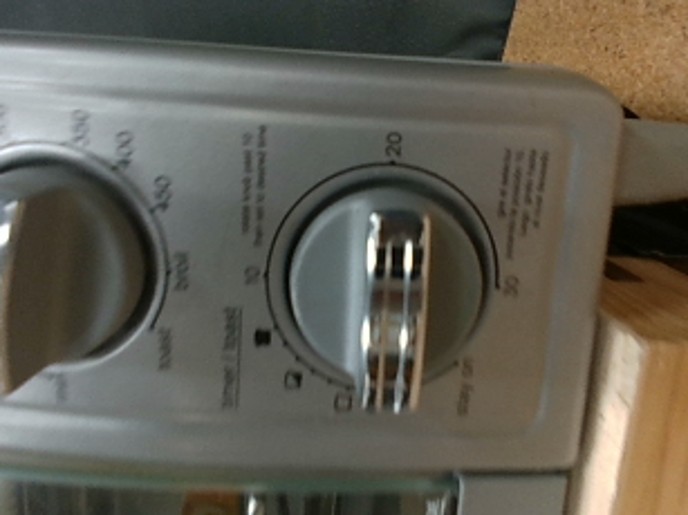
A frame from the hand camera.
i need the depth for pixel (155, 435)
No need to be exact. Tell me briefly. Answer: The camera is separated from pixel (155, 435) by 13 centimetres.
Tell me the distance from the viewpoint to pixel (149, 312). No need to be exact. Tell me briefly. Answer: Pixel (149, 312) sits 13 centimetres from the camera.
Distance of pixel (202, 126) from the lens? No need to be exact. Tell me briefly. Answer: In this image, the depth of pixel (202, 126) is roughly 12 centimetres.
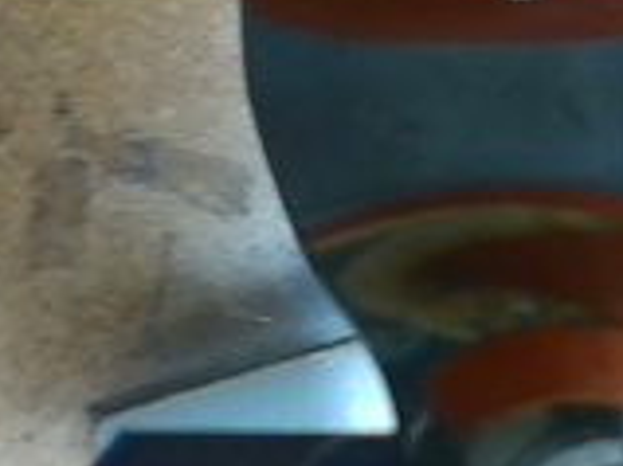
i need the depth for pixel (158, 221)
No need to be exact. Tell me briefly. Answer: The camera is separated from pixel (158, 221) by 26 centimetres.
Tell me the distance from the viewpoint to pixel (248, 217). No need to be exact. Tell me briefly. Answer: Pixel (248, 217) sits 26 centimetres from the camera.
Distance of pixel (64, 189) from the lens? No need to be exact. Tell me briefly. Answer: In this image, the depth of pixel (64, 189) is roughly 25 centimetres.
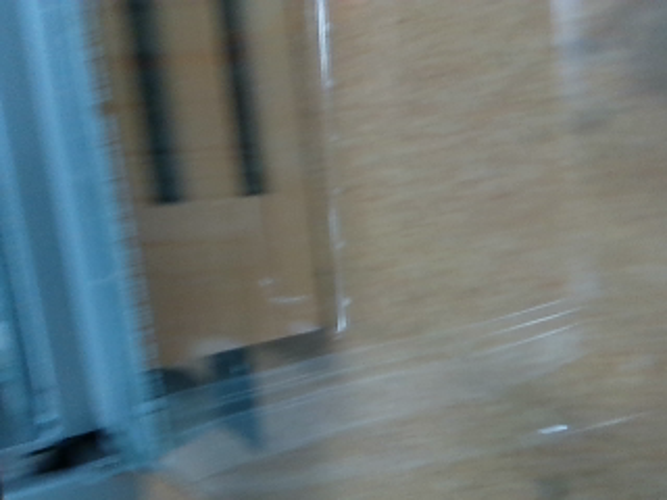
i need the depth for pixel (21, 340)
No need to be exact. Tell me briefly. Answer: The camera is separated from pixel (21, 340) by 16 centimetres.
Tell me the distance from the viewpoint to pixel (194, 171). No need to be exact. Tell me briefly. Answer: Pixel (194, 171) sits 17 centimetres from the camera.
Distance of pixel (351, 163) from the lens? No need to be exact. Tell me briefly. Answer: In this image, the depth of pixel (351, 163) is roughly 18 centimetres.
